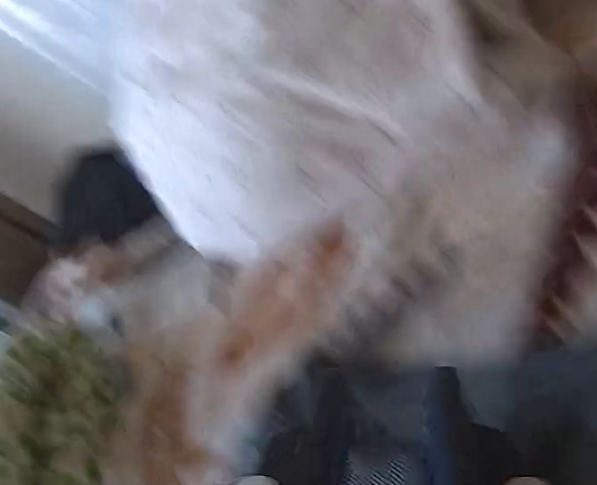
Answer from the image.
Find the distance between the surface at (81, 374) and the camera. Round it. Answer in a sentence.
The z-distance from the camera to the surface at (81, 374) is 63 centimetres.
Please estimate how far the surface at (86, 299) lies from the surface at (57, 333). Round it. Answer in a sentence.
The actual distance between the surface at (86, 299) and the surface at (57, 333) is close to 12 centimetres.
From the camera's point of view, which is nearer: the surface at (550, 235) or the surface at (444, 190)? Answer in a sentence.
Between the surface at (550, 235) and the surface at (444, 190), the lens is nearest to the surface at (550, 235).
